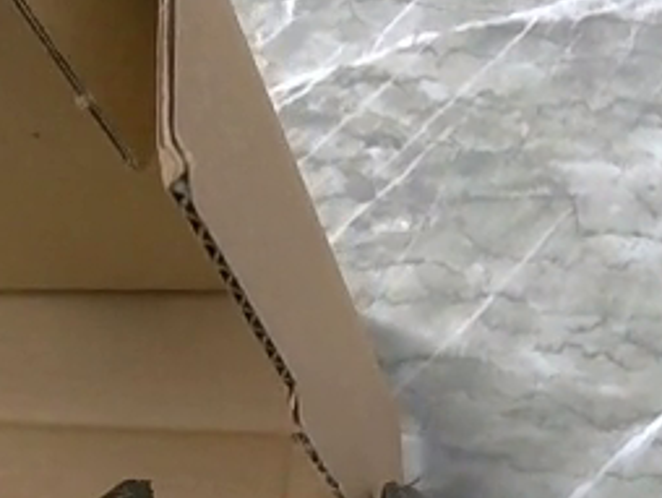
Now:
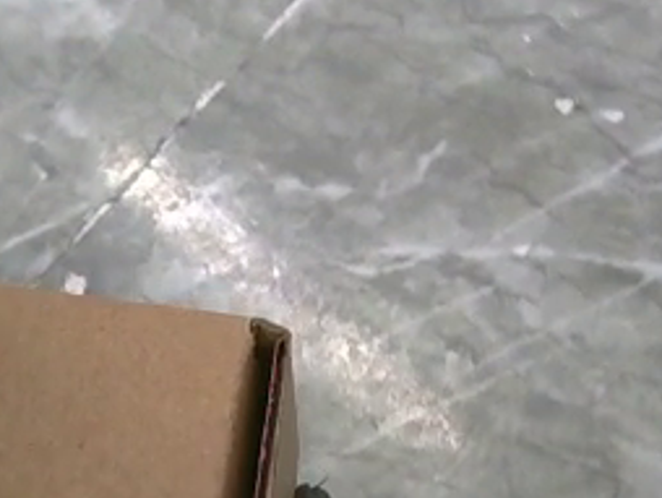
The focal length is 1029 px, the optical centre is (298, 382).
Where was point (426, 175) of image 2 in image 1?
[295, 14]
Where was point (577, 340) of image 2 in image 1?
[486, 95]
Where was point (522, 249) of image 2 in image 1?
[406, 40]
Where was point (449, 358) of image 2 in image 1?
[373, 153]
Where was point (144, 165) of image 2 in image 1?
hidden
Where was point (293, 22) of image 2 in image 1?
out of view
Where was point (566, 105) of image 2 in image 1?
out of view
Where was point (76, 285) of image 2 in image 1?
out of view
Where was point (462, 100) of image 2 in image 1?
out of view
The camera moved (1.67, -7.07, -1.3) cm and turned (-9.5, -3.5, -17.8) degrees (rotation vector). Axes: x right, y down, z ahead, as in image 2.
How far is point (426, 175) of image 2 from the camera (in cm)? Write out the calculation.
Match in image 1: (295, 14)
Lens distortion: small
With the camera's turn undone = (295, 14) rotated by (9.5, 3.5, 17.8) degrees = (509, -164)
Parallax in y = -164 - 175 = -339 px
Pixels from centre = -164 - 382 = -546 px
Depth = (focal length × move down - pixels from centre × move ahead) / parallax = (1029 × (-7.07) - (-546) × (-1.3)) / (-339) = (-7275.03 - 709.8) / (-339) = -7984.83 / (-339) = 23.6 cm
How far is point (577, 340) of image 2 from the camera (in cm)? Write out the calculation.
Match in image 1: (486, 95)
Lens distortion: small
With the camera's turn undone = (486, 95) rotated by (9.5, 3.5, 17.8) degrees = (677, -14)
Parallax in y = -14 - 340 = -354 px
Pixels from centre = -14 - 382 = -396 px
Depth = (focal length × move down - pixels from centre × move ahead) / parallax = (1029 × (-7.07) - (-396) × (-1.3)) / (-354) = (-7275.03 - 514.8) / (-354) = -7789.83 / (-354) = 22.0 cm
